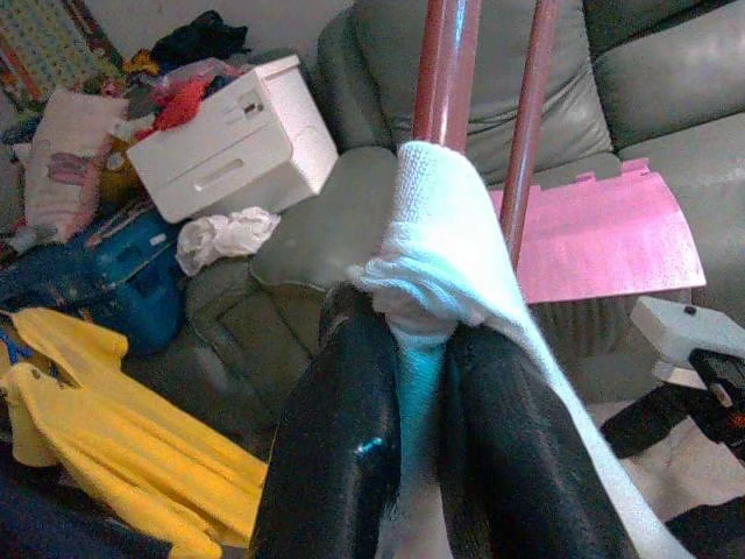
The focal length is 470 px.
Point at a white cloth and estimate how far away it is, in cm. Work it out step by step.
Pixel: (213, 238)
Edges: (177, 253), (279, 216)
Span in pixels = √((279 − 177)² + (253 − 216)²) = 109 px
True span ≈ 24.5 cm
Distance from the camera = focal length × true span ÷ span in pixels = 470 × 24.5 ÷ 109 = 105.6 cm
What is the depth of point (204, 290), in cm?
100.8
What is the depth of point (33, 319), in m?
0.71
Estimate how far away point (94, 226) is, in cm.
114.9
